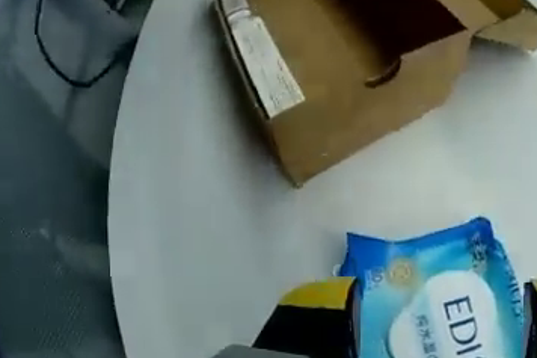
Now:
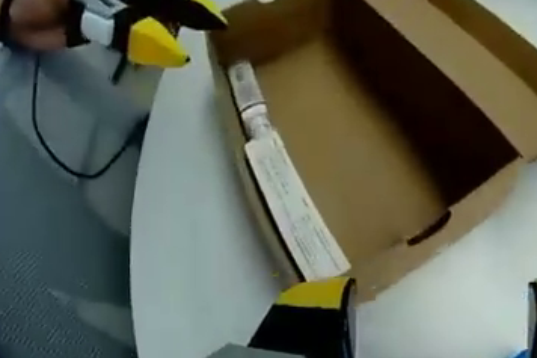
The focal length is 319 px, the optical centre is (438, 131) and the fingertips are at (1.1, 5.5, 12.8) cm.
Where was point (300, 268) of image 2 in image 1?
[268, 111]
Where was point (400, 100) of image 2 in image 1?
[369, 7]
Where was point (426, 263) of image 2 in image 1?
[378, 141]
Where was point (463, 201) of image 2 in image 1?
[415, 52]
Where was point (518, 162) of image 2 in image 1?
[465, 36]
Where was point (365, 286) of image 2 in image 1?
[316, 153]
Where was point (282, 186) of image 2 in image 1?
[262, 56]
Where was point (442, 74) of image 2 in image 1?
out of view
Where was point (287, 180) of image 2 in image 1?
[266, 51]
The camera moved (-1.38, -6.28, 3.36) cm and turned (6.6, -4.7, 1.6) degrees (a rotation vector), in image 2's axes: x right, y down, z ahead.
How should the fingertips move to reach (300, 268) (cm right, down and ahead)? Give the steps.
In image 1: (268, 111)
Lens distortion: too large to triangulate
Depth ~ 15.4 cm
Right of the camera ~ -7.6 cm
Down from the camera ~ 7.6 cm
From the fingertips = (right, down, depth) - fingertips = (-7.6, 7.6, 15.4) - (1.1, 5.5, 12.8) = (-8.7, 2.1, 2.6) cm
Between the fingers? no
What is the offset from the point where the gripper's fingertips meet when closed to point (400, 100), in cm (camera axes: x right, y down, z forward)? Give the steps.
In image 1: (369, 7)
Lens distortion: too large to triangulate
Depth ~ 30.1 cm
Right of the camera = (x - centre x) * depth / focal length = (400 - 438) * 30.1 / 319 = -3.6 cm
Down from the camera = (y - centre y) * depth / focal length = (100 - 131) * 30.1 / 319 = -2.9 cm
From the fingertips = (right, down, depth) - fingertips = (-3.6, -2.9, 30.1) - (1.1, 5.5, 12.8) = (-4.7, -8.4, 17.3) cm
Between the fingers? no
